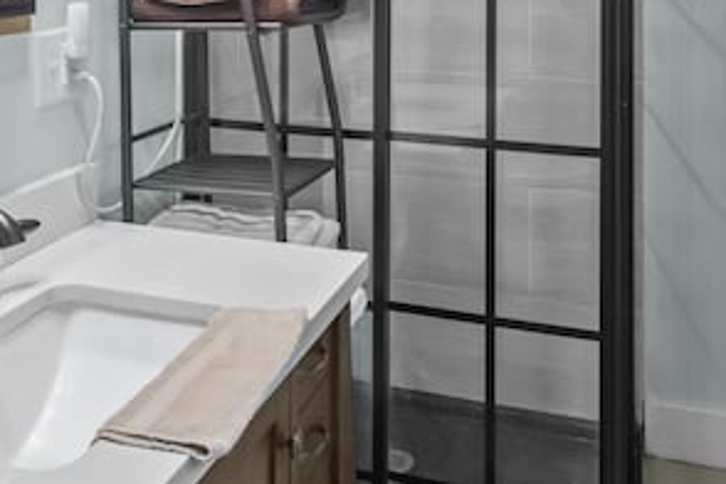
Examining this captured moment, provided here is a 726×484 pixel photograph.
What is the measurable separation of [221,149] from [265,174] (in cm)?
29

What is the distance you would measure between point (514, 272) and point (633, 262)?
0.23m

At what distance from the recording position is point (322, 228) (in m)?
1.89

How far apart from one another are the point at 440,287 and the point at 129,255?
70 centimetres

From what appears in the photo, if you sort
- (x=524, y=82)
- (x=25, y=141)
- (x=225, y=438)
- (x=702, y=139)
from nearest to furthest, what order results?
(x=225, y=438) < (x=25, y=141) < (x=524, y=82) < (x=702, y=139)

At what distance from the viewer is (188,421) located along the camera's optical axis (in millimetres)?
1027

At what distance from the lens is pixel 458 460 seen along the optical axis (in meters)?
2.05

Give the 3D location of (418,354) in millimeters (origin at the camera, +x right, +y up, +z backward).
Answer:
(115, -233, -2059)

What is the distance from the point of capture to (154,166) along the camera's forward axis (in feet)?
6.59

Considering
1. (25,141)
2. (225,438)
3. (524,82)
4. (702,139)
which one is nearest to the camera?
(225,438)

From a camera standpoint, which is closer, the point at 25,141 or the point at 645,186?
the point at 25,141

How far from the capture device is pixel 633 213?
1.92 metres

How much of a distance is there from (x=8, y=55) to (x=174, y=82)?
0.58 metres

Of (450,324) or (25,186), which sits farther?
(450,324)

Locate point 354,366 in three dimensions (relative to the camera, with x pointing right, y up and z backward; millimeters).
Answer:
(-20, -263, -2088)

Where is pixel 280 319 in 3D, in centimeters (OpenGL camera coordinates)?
(-11, -10, -130)

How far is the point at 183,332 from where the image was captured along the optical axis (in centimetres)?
138

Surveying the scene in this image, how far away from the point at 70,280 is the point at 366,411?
0.81m

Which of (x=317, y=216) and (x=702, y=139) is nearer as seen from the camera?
(x=317, y=216)

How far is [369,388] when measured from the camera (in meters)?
2.07

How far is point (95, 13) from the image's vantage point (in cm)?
174

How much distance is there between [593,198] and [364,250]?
1.58 feet

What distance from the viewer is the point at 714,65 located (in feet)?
8.65
